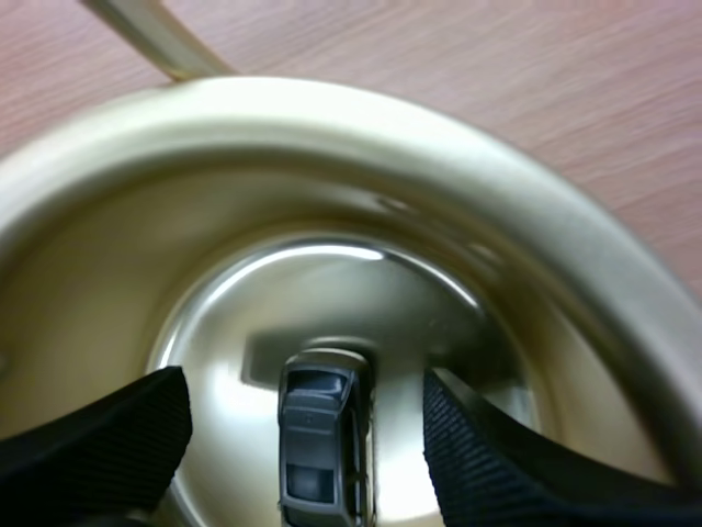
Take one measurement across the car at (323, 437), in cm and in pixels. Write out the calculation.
Real span ≈ 2.5 cm
Opposite edges: (279, 439), (367, 437)
Apparent span = sqrt((367 - 279)^2 + (439 - 437)^2) = 88 px
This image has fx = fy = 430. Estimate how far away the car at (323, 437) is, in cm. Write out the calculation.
Depth = focal length * real span / apparent span = 430 * 2.5 / 88 = 12.2 cm
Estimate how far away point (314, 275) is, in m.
0.132
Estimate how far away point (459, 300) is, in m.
0.123
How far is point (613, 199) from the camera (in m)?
0.116
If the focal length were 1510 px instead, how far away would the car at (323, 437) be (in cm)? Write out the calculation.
Depth = focal length * real span / apparent span = 1510 * 2.5 / 88 = 42.9 cm
